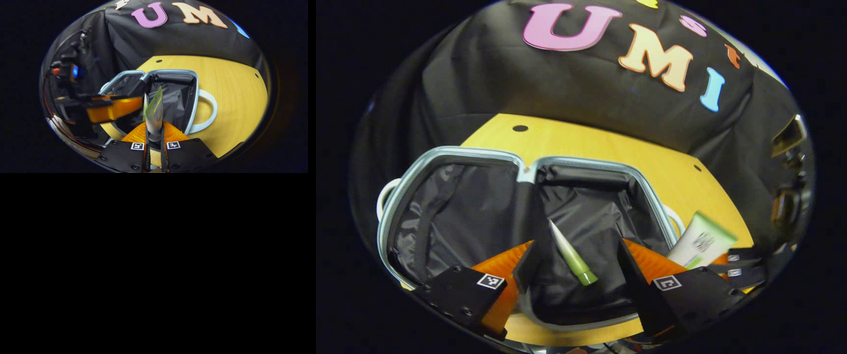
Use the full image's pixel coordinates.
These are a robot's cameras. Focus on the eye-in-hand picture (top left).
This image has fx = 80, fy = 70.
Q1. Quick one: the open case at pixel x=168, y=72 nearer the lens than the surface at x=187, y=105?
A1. nope

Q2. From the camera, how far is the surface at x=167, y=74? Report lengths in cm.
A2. Roughly 35 centimeters from the viewpoint.

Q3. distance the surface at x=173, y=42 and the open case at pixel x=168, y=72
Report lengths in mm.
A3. Roughly 366 millimeters in a straight line.

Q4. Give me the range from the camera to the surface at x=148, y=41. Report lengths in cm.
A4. The surface at x=148, y=41 sits about 55 centimeters away.

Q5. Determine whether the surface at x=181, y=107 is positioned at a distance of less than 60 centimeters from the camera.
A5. yep

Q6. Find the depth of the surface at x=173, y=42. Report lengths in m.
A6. Roughly 0.49 meters.

